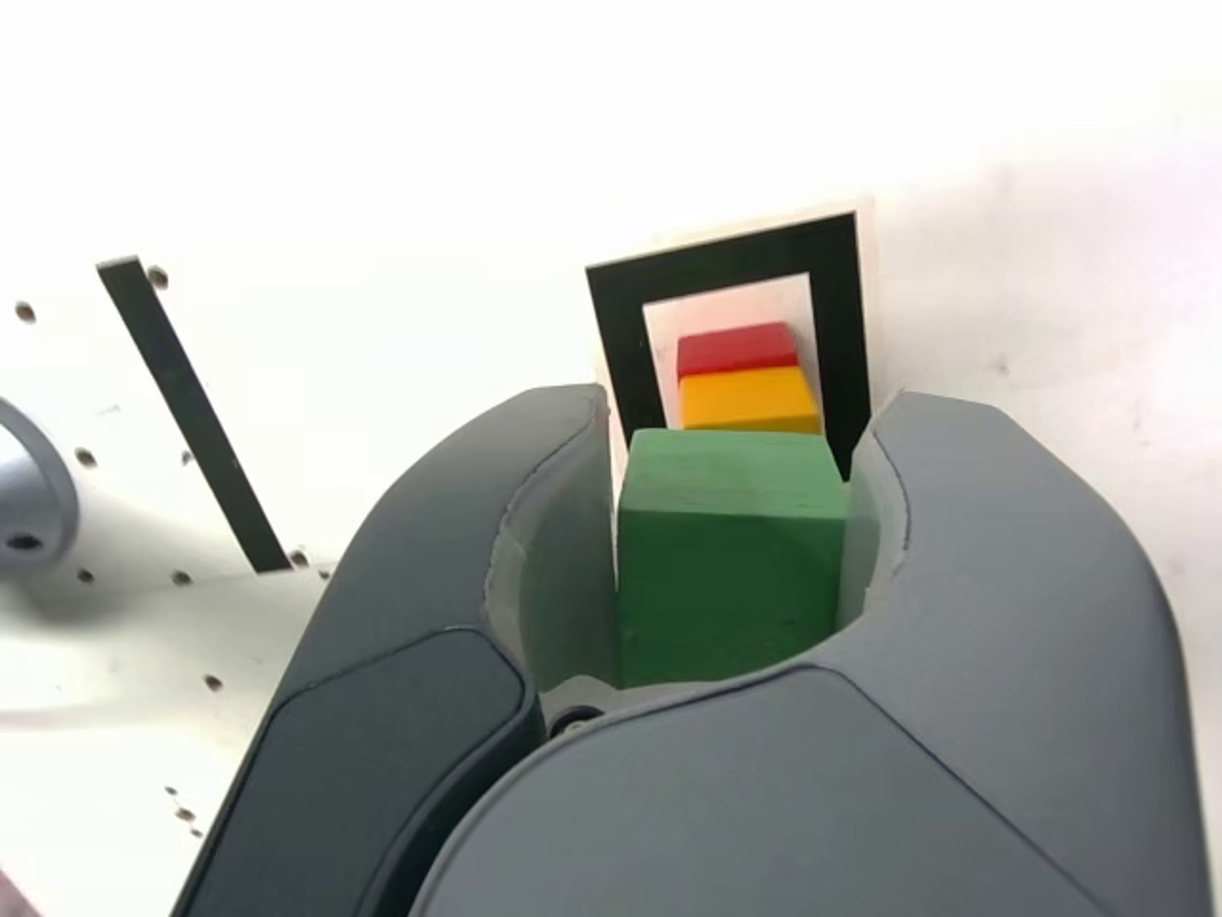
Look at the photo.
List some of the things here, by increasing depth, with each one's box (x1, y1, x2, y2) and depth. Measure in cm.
- yellow block: [680, 367, 823, 434]; 22.4 cm
- red block: [678, 323, 798, 380]; 25.8 cm

